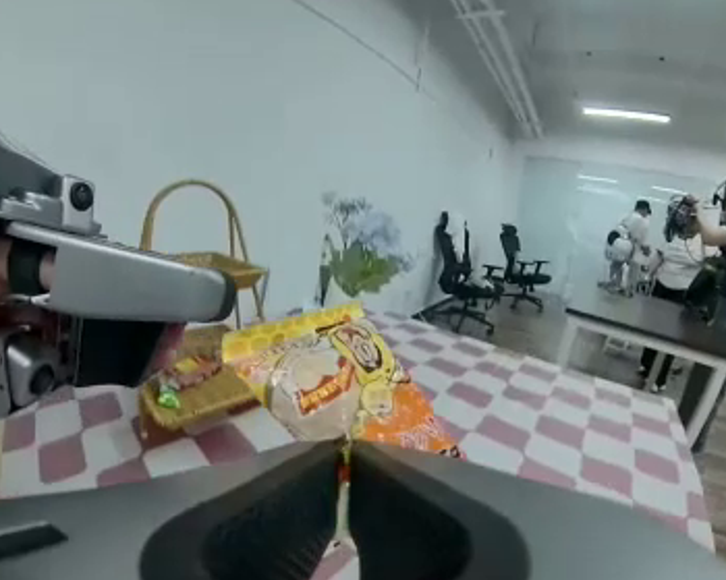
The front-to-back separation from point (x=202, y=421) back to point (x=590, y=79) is 2.88 metres.
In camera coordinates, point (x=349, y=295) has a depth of 0.50 metres.
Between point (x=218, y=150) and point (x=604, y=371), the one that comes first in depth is point (x=218, y=150).
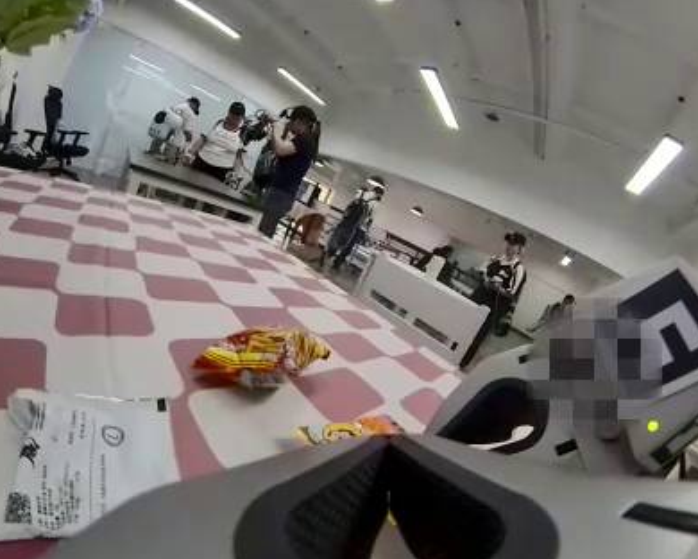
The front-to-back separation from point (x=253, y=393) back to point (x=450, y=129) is 4.12 metres.
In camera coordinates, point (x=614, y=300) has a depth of 0.10 metres.
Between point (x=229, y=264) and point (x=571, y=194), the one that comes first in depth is point (x=229, y=264).
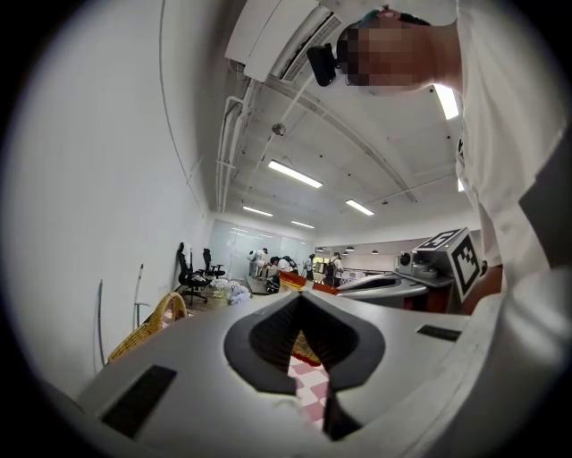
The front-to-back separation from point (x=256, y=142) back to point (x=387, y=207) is 1.54 metres.
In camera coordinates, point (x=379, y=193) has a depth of 3.81 metres.
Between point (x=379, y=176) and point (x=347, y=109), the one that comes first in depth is point (x=347, y=109).
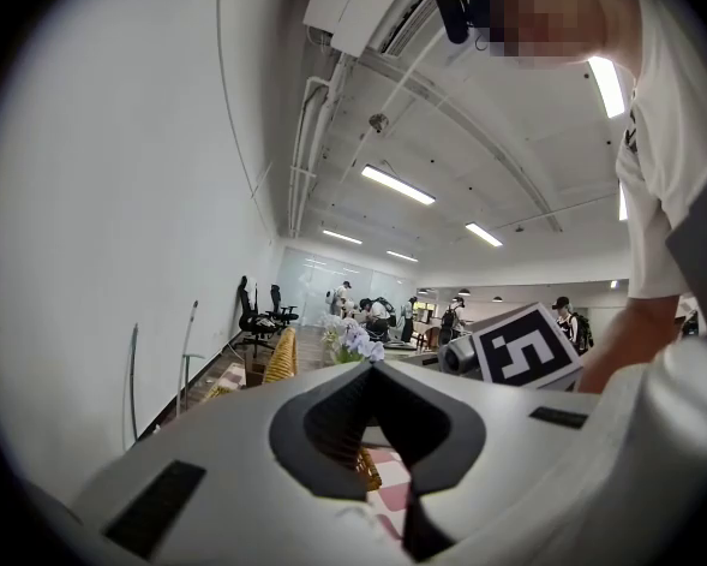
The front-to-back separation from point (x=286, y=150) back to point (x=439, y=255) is 2.94 metres.
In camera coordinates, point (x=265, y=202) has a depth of 2.53 metres.
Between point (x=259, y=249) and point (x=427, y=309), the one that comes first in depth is point (x=259, y=249).
